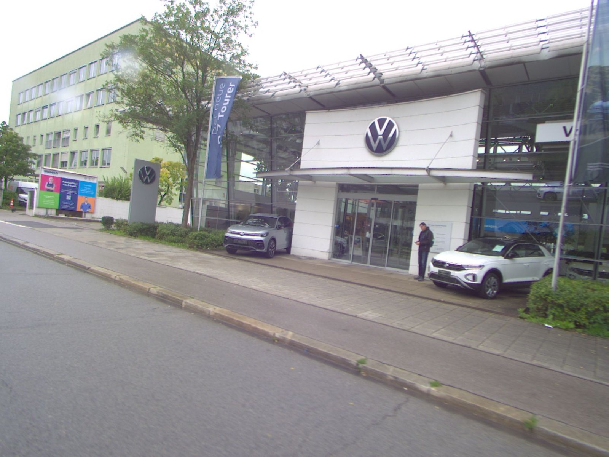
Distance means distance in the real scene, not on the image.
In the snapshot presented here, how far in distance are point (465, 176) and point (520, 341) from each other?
5915 millimetres

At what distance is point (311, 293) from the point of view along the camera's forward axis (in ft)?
28.2

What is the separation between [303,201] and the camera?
16274 mm

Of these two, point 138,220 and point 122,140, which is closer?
point 138,220

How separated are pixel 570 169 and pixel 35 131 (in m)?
64.3

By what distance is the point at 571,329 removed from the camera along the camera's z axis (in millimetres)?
7323

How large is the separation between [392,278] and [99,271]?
27.0 ft

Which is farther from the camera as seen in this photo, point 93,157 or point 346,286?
point 93,157

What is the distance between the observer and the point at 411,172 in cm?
1171

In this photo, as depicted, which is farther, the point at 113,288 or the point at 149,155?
the point at 149,155

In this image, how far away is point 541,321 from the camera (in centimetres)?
766

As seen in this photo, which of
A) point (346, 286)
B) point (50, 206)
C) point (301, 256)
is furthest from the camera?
point (50, 206)

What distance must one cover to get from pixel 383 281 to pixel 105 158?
3902 cm

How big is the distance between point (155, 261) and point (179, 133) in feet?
19.8

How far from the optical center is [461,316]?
7.60m

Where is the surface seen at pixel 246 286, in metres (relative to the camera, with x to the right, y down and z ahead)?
(-1.35, 1.30, 8.70)

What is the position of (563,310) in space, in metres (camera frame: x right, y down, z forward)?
(5.31, 1.61, 7.64)

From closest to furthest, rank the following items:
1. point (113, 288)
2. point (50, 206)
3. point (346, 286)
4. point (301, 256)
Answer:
point (113, 288)
point (346, 286)
point (301, 256)
point (50, 206)

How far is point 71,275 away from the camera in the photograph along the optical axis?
8448 millimetres

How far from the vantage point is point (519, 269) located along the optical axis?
10.1 m

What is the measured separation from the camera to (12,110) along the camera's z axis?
61.2 m

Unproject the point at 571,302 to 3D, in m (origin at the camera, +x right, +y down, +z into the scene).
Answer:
(5.39, 1.44, 7.52)

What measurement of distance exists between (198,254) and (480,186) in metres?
10.6
